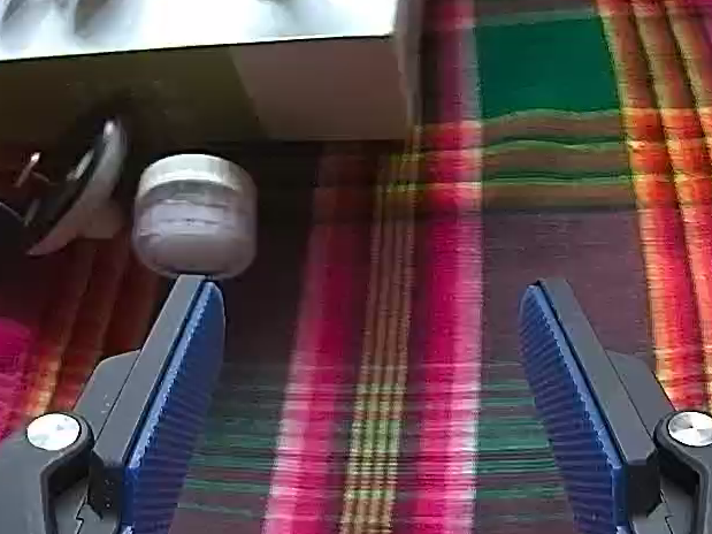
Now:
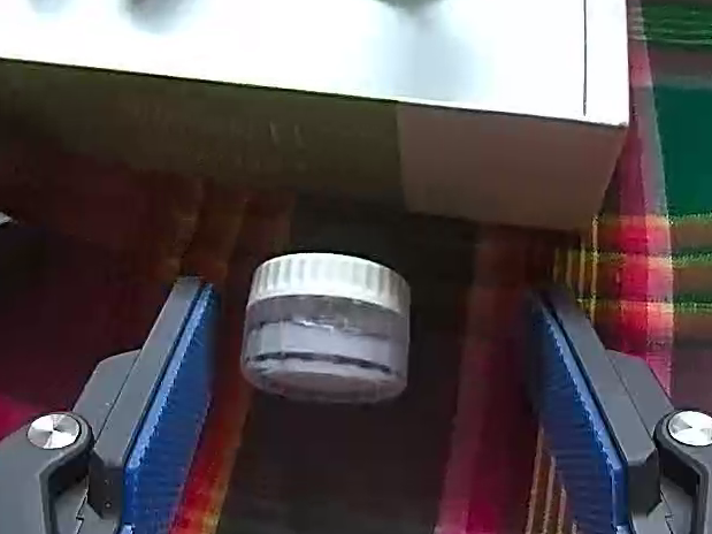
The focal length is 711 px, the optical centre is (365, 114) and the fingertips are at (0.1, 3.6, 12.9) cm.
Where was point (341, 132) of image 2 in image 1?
[205, 82]
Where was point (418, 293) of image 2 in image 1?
[266, 188]
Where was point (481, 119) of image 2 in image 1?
[289, 47]
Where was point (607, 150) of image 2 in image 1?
[388, 57]
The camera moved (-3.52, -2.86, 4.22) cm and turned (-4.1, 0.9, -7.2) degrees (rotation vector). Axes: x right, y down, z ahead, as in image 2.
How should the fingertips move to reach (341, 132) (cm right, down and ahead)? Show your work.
In image 1: (205, 82)
Lens distortion: small
With the camera's turn undone = (205, 82) rotated by (4.1, -0.9, 7.2) degrees = (201, 10)
Shift in x = 201 - 341 = -140 px
Pixels from centre = 201 - 365 = -164 px
Depth = (focal length * move right - pixels from centre * move ahead) / shift = (711 * (-3.52) - (-164) * 4.22) / (-140) = (-2502.72 - (-692.08)) / (-140) = -1810.64 / (-140) = 12.9 cm
Right of the camera = (x - centre x) * depth / focal length = (341 - 365) * 12.9 / 711 = -0.4 cm
Down from the camera = (y - centre y) * depth / focal length = (132 - 114) * 12.9 / 711 = 0.3 cm
Offset = (right, down, depth) - fingertips = (-0.4, 0.3, 12.9) - (0.1, 3.6, 12.9) = (-0.5, -3.3, 0.0) cm
Between the fingers? no
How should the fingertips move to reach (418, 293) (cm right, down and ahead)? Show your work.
In image 1: (266, 188)
Lens distortion: small
With the camera's turn undone = (266, 188) rotated by (4.1, -0.9, 7.2) degrees = (250, 123)
Shift in y = 123 - 293 = -170 px
Pixels from centre = 123 - 114 = 9 px
Depth = (focal length * move down - pixels from centre * move ahead) / shift = (711 * (-2.86) - 9 * 4.22) / (-170) = (-2033.46 - 37.98) / (-170) = -2071.44 / (-170) = 12.2 cm
Right of the camera = (x - centre x) * depth / focal length = (418 - 365) * 12.2 / 711 = 0.9 cm
Down from the camera = (y - centre y) * depth / focal length = (293 - 114) * 12.2 / 711 = 3.1 cm
Offset = (right, down, depth) - fingertips = (0.9, 3.1, 12.2) - (0.1, 3.6, 12.9) = (0.8, -0.5, -0.7) cm
Between the fingers? yes
